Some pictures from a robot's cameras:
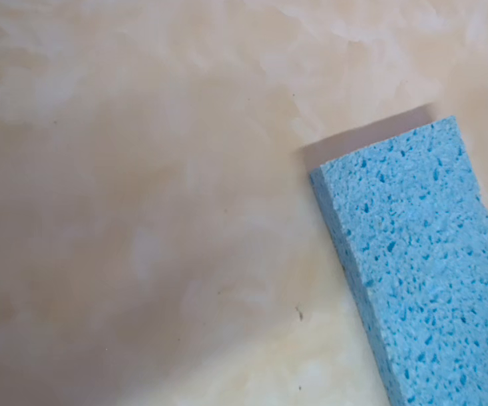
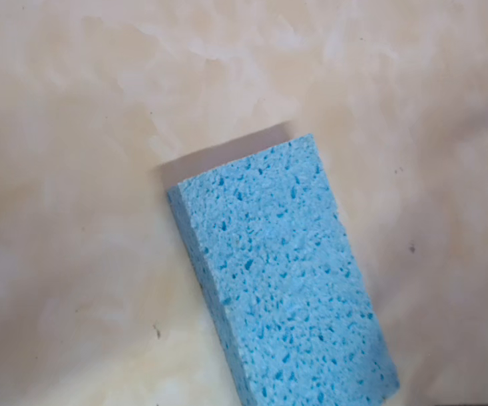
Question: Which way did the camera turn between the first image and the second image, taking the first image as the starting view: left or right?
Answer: Right.

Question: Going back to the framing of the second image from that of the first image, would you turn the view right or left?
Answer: Right.

